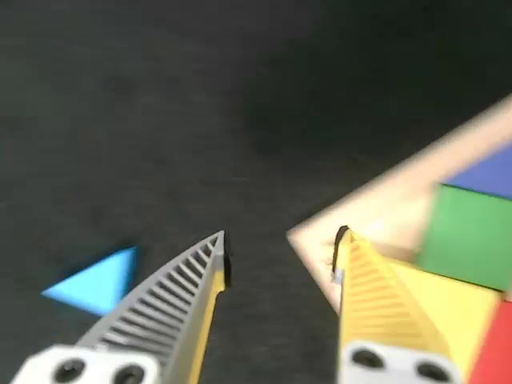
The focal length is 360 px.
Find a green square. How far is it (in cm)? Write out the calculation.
Location: (468, 239)
Edges: (461, 279), (483, 195)
Apparent span = sqrt((483 - 461)^2 + (279 - 195)^2) = 87 px
True span ≈ 3.5 cm
Depth = focal length * true span / apparent span = 360 * 3.5 / 87 = 14.5 cm
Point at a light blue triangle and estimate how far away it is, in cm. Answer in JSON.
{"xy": [98, 287], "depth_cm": 16.9}
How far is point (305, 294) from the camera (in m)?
0.162
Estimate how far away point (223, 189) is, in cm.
15.9
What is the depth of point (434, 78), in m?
0.141
